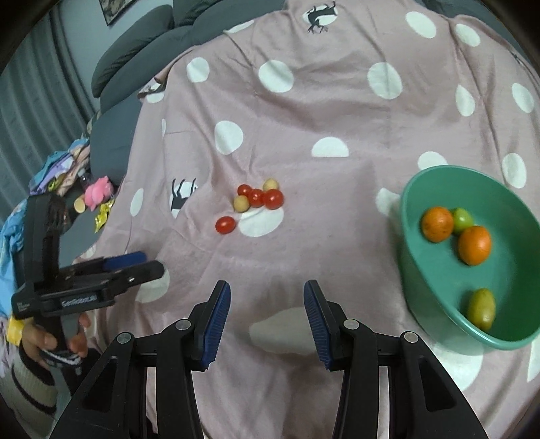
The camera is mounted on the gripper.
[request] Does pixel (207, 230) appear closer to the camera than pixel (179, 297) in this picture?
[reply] Nope.
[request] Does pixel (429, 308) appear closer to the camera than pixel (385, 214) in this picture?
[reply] Yep.
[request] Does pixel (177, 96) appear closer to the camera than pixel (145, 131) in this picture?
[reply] Yep.
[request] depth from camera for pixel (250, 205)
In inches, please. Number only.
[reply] 13
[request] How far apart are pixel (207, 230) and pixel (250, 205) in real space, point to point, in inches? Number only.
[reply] 3
